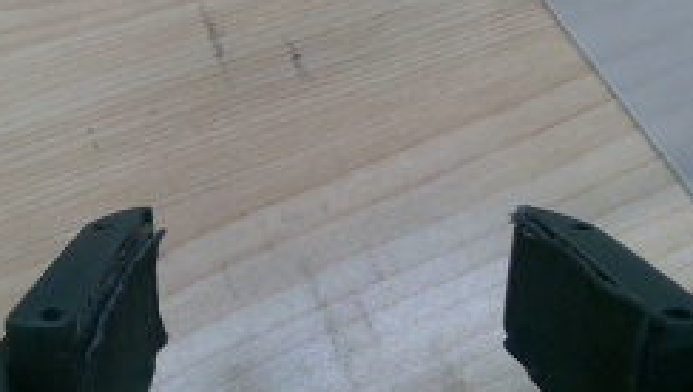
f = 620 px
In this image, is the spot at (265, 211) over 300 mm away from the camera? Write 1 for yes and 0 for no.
0
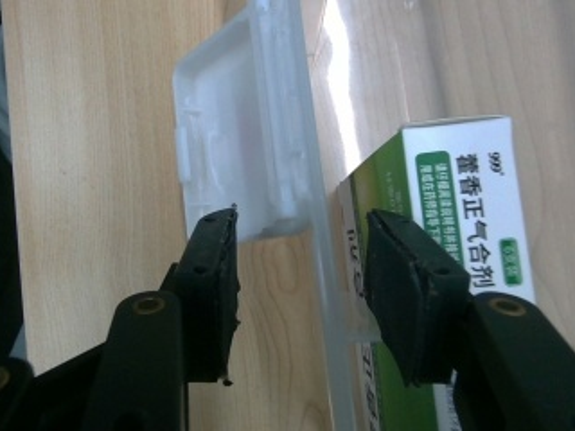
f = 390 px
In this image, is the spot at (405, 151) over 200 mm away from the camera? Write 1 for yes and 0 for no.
0
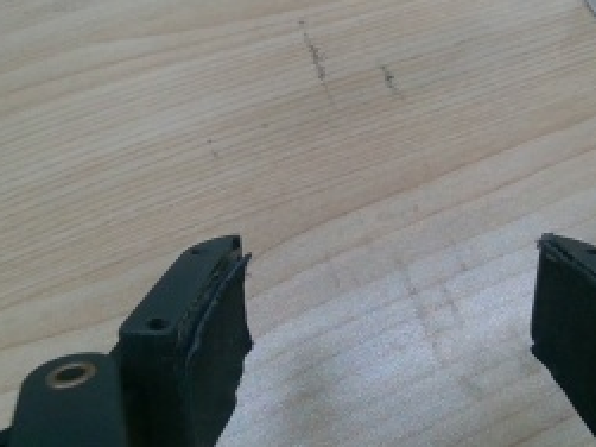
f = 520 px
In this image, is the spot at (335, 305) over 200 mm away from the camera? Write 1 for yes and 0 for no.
0
